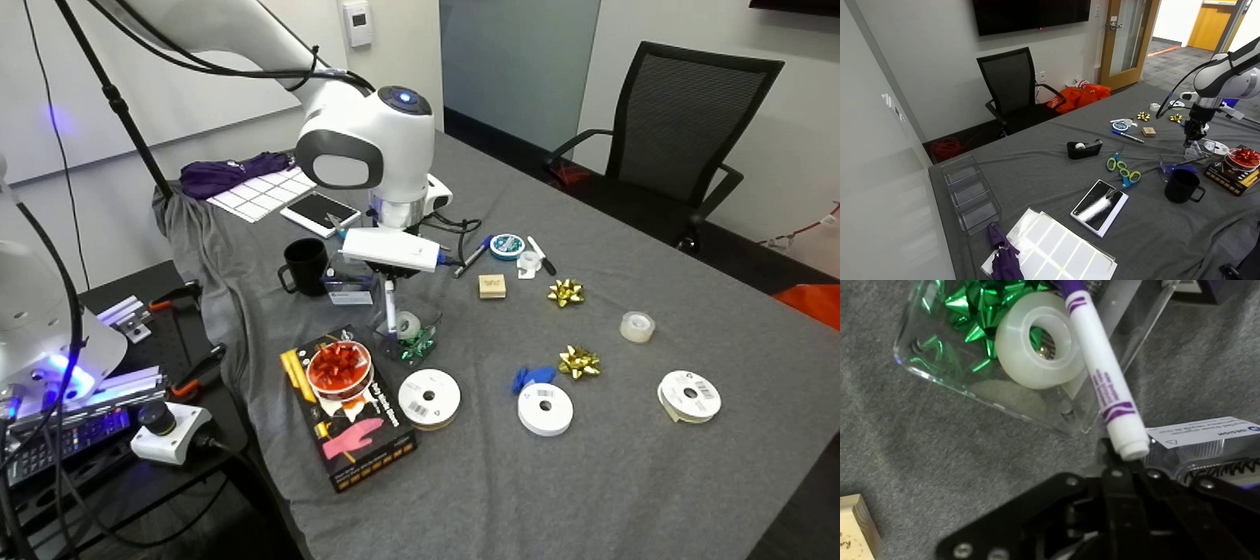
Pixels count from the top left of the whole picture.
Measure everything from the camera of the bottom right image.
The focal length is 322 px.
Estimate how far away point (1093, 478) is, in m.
0.13
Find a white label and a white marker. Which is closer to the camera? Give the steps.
White label: pixel (1210, 430), depth ≈ 24.4 cm
White marker: pixel (1102, 362), depth ≈ 15.3 cm
Depths: 15.3 < 24.4
Closer to the camera: white marker
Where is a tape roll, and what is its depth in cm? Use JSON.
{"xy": [1013, 345], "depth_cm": 18.4}
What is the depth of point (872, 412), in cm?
22.5
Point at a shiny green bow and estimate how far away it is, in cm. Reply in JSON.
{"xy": [986, 301], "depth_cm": 18.7}
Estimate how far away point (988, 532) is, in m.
0.09
